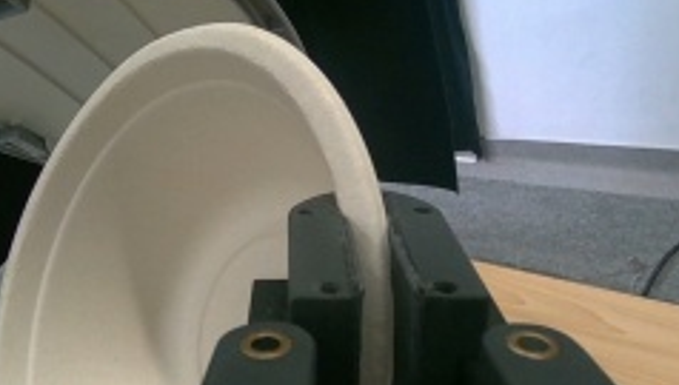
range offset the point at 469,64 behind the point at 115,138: 178 centimeters.
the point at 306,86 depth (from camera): 12 centimeters.
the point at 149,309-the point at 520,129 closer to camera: The point at 149,309.
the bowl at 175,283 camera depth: 20 centimeters.
